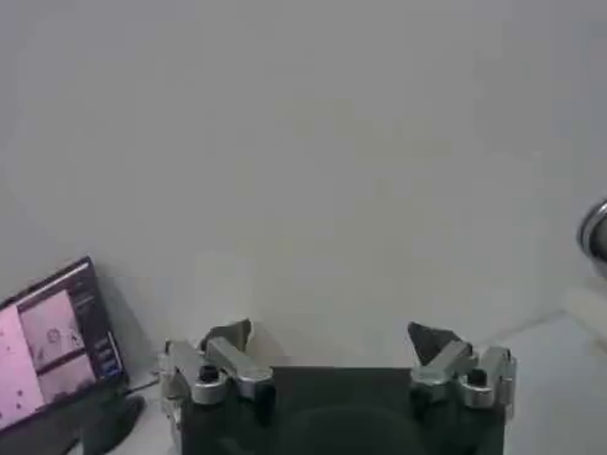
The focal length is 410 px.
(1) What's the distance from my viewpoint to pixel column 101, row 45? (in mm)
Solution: approximately 719 millimeters
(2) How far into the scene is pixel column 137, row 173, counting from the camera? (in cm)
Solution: approximately 75.7 centimeters
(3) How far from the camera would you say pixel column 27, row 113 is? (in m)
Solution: approximately 0.787 meters
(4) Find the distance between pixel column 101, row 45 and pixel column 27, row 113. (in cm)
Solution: approximately 21.3 centimeters
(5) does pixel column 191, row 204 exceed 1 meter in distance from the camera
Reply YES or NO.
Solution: NO
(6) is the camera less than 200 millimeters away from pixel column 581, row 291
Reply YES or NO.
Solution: NO
